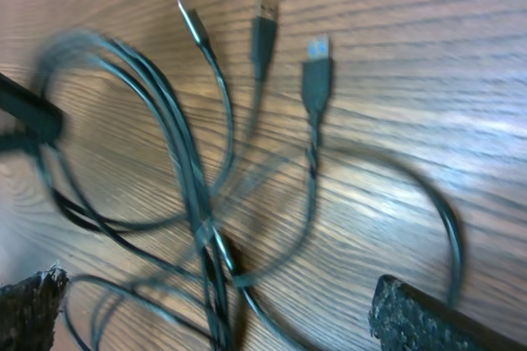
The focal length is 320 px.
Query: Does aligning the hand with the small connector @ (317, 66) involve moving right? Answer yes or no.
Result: Yes
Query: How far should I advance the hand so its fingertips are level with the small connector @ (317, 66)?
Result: 4.6 in
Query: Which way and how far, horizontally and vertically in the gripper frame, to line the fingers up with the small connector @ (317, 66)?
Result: Right by 2.1 in / up by 2.1 in
